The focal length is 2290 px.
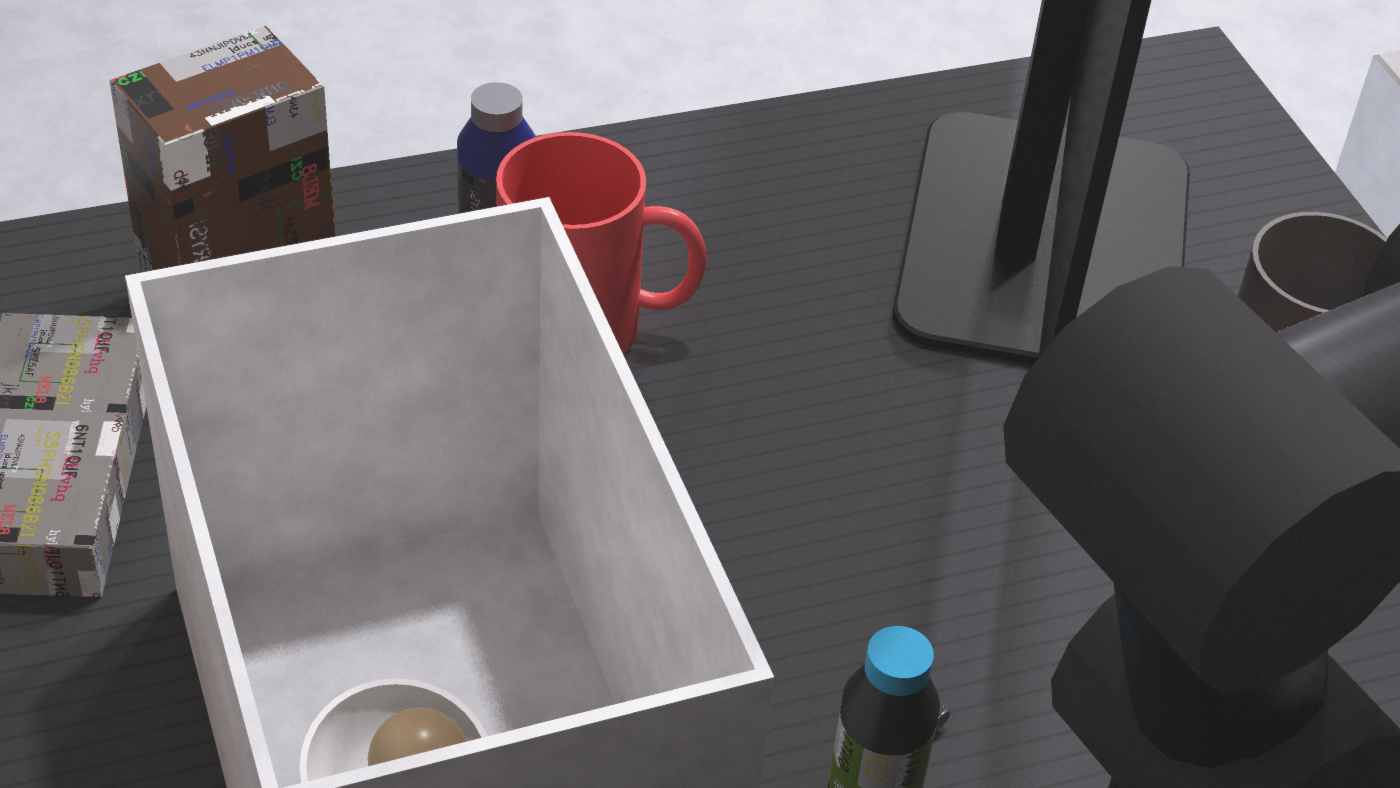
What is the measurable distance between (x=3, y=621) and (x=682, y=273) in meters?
0.449

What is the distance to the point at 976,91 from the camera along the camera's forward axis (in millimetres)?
1530

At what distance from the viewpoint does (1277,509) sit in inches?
28.92

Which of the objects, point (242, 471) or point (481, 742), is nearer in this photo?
point (481, 742)

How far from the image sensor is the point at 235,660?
88.7 centimetres

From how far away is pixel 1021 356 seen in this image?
1.342 meters

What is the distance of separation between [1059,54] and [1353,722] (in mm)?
509

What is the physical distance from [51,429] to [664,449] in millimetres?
402

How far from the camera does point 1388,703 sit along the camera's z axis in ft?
3.885

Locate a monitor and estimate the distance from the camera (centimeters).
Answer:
(1007, 234), 138.7 centimeters

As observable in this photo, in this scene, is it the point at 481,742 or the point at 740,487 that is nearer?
the point at 481,742

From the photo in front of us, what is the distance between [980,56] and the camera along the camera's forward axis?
308.9 cm

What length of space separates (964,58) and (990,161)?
1.657 m

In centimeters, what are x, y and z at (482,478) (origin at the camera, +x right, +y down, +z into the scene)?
(-11.4, 4.4, 120.5)

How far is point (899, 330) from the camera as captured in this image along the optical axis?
53.49 inches

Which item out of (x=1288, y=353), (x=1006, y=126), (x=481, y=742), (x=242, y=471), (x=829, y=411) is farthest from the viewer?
(x=1006, y=126)

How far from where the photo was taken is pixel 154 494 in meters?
1.237

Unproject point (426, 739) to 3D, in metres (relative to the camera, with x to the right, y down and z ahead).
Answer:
(-0.123, 0.155, 1.031)
